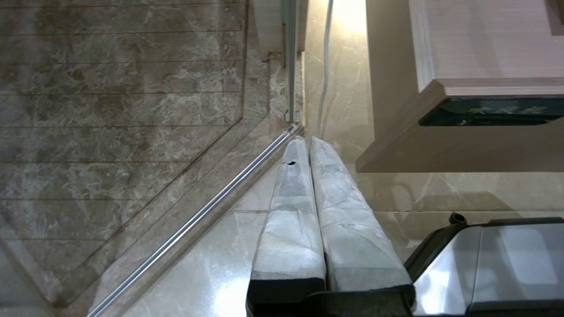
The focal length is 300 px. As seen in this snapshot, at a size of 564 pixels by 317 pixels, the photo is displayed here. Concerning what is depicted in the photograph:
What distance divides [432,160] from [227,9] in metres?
0.605

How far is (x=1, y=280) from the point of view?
0.549 meters

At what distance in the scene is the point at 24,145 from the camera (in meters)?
0.645

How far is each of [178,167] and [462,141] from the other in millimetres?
515

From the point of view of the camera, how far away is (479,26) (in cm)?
42.3

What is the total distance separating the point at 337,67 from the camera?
699 mm

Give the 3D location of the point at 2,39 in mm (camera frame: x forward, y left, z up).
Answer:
(724, 663, 282)

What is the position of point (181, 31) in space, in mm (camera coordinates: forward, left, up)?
(715, 236, 297)

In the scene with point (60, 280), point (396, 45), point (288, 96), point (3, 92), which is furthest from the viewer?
point (3, 92)

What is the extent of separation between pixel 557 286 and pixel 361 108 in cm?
43.5

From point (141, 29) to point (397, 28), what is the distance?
2.063 feet

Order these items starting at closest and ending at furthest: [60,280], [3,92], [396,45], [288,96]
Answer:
[396,45] < [288,96] < [60,280] < [3,92]

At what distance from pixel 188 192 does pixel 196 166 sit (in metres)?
0.055

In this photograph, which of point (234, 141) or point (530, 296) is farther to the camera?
point (234, 141)

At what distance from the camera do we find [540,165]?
0.354 m

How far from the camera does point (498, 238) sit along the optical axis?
373mm

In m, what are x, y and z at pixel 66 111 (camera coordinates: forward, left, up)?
(0.662, 0.472, 0.102)

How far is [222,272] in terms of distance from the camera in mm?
587

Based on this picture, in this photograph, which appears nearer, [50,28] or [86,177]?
[86,177]

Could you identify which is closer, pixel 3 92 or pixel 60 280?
pixel 60 280

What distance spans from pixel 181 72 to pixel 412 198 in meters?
0.568

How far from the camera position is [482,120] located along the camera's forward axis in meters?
0.225

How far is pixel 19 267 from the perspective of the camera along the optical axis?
0.564m
